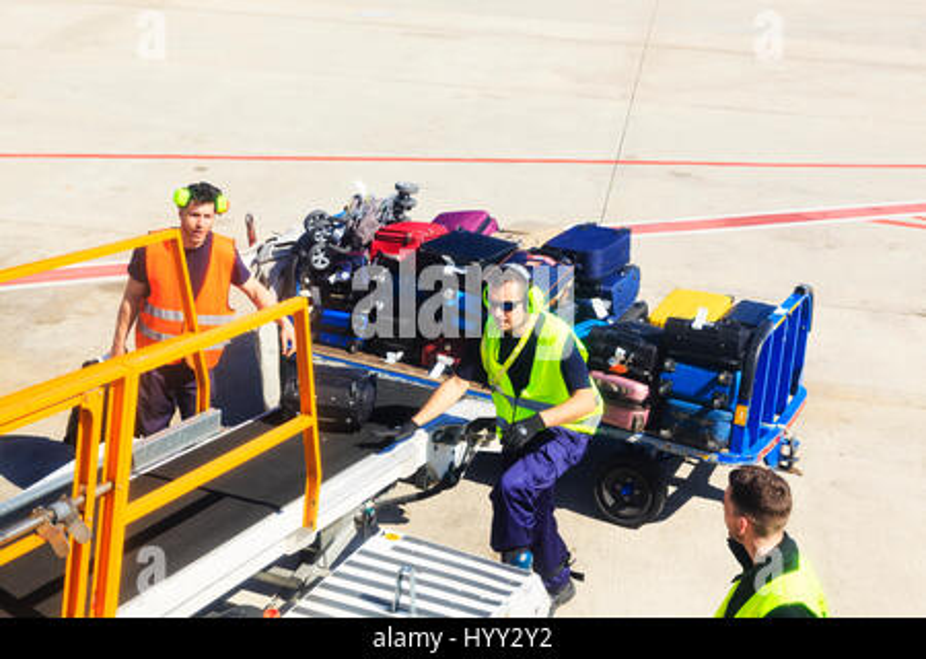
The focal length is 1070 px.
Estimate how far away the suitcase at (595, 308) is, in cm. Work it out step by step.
Edge pixels: (575, 307), (611, 307)
True span ≈ 26.3 cm
Span in pixels = 611 - 575 = 36 px
Depth = focal length · true span / span in pixels = 1070 · 26.3 / 36 = 781.7 cm
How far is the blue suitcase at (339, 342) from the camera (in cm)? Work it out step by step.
Edge pixels: (316, 335), (363, 346)
True span ≈ 34.6 cm
Span in pixels = √((363 - 316)² + (346 - 335)²) = 48 px
Depth = focal length · true span / span in pixels = 1070 · 34.6 / 48 = 771.3 cm
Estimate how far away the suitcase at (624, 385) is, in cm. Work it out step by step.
Edge pixels: (592, 378), (650, 392)
True span ≈ 36.9 cm
Span in pixels = √((650 - 592)² + (392 - 378)²) = 60 px
Depth = focal length · true span / span in pixels = 1070 · 36.9 / 60 = 658.0 cm
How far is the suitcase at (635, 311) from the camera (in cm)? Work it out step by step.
Edge pixels: (619, 317), (648, 317)
True span ≈ 21.4 cm
Span in pixels = 648 - 619 = 29 px
Depth = focal length · true span / span in pixels = 1070 · 21.4 / 29 = 789.6 cm
